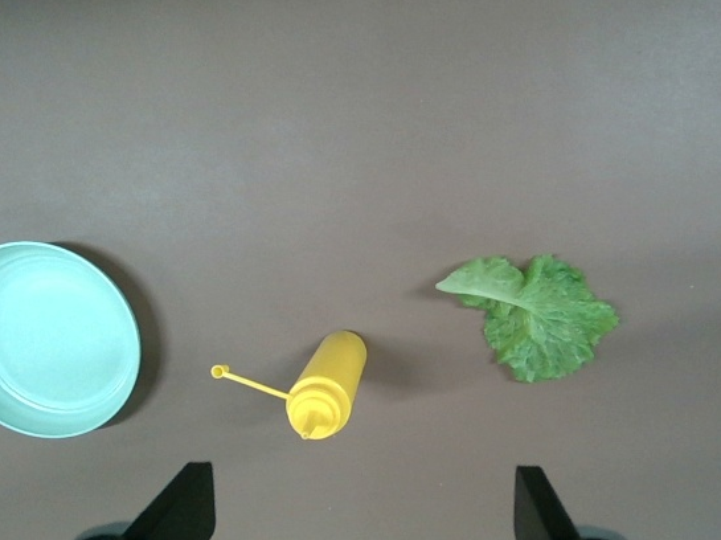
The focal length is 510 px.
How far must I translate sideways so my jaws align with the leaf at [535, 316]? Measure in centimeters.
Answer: 13.7 to the right
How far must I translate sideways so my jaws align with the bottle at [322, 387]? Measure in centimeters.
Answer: 4.6 to the left
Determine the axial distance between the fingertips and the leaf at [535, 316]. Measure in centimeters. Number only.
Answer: 31.2
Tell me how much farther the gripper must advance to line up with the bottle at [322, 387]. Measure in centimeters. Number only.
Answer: 20.7
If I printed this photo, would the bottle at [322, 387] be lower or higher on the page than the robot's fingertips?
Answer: higher
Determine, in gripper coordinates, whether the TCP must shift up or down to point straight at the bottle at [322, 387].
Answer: down
